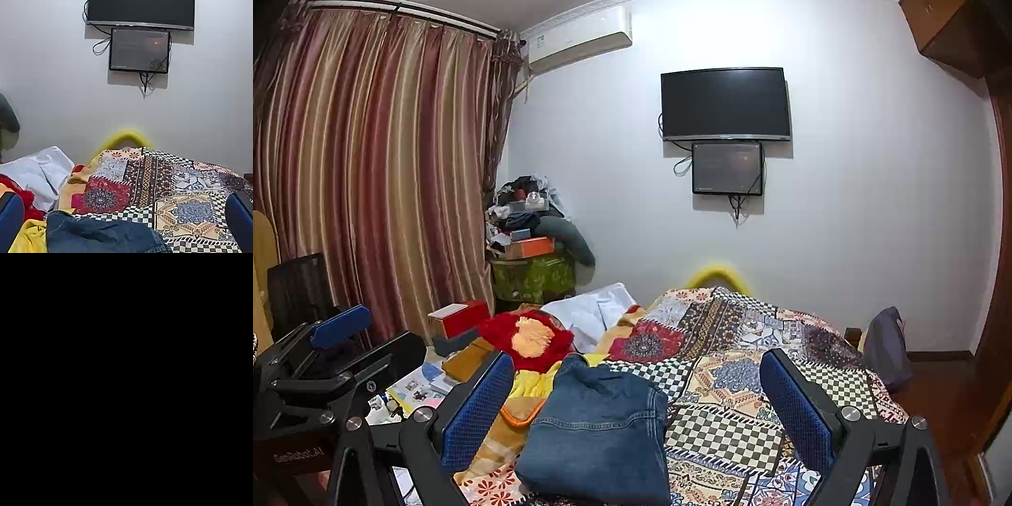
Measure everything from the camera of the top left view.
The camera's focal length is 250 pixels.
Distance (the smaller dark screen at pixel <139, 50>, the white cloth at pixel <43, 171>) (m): 1.020
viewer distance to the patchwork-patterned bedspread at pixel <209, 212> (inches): 25.6
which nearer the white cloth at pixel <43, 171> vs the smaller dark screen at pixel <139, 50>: white cloth
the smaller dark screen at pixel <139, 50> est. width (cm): 39.7
